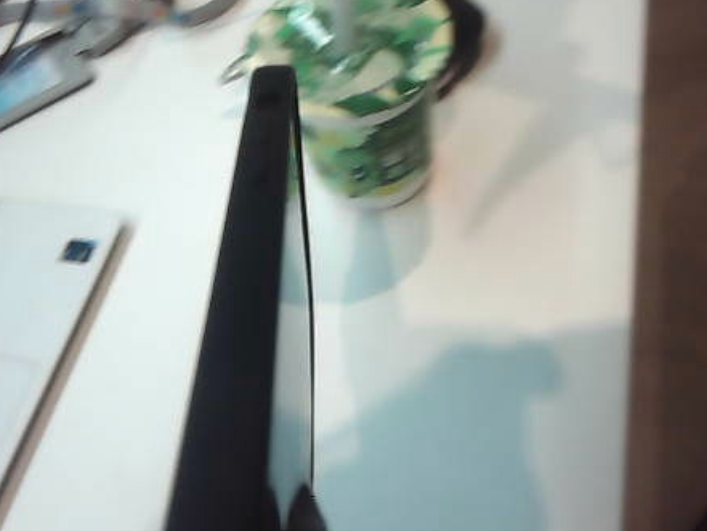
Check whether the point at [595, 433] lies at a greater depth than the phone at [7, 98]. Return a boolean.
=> False
